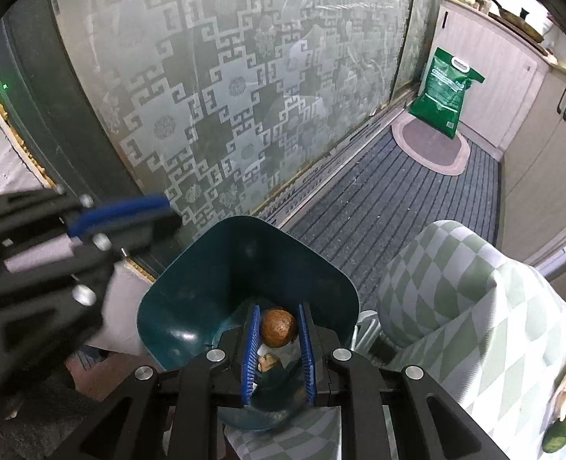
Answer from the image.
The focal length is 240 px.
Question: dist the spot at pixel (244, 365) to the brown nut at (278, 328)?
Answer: 3.8 centimetres

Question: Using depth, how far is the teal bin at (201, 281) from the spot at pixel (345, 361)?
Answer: 31.7 centimetres

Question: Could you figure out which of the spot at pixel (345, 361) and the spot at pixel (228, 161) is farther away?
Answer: the spot at pixel (228, 161)

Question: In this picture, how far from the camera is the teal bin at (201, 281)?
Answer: 35.0 centimetres

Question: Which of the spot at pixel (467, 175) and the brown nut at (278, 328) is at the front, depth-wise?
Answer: the brown nut at (278, 328)

